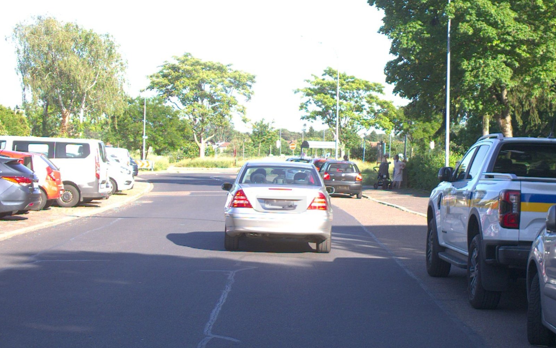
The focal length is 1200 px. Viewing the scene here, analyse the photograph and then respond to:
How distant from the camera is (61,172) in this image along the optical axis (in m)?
31.4

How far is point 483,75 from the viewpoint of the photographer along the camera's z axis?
4915cm

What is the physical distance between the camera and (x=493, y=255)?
12060 mm

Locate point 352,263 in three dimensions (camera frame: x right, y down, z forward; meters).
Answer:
(1.10, 1.30, 17.67)

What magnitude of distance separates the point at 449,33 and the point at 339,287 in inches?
1389

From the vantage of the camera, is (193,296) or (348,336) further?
(193,296)

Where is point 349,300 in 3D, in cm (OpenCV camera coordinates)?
(79, 138, 1325)

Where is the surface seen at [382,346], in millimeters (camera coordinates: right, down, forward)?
(882, 1441, 10131)

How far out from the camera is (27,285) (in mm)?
14052

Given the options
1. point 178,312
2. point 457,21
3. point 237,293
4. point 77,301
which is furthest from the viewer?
point 457,21

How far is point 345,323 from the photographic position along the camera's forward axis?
11298 mm

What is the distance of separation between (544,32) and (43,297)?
140 feet

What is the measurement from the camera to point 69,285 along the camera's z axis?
14060mm

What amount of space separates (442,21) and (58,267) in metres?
35.0

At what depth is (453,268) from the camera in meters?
15.5

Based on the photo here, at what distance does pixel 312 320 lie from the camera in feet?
37.8

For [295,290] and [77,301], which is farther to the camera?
[295,290]

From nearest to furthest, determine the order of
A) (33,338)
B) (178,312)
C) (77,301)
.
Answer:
(33,338) < (178,312) < (77,301)

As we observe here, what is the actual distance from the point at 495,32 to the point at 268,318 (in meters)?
35.9

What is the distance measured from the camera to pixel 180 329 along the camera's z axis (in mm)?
10613

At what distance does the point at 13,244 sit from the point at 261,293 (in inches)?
297

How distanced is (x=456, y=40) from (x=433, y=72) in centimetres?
345

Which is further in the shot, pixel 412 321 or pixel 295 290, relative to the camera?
pixel 295 290
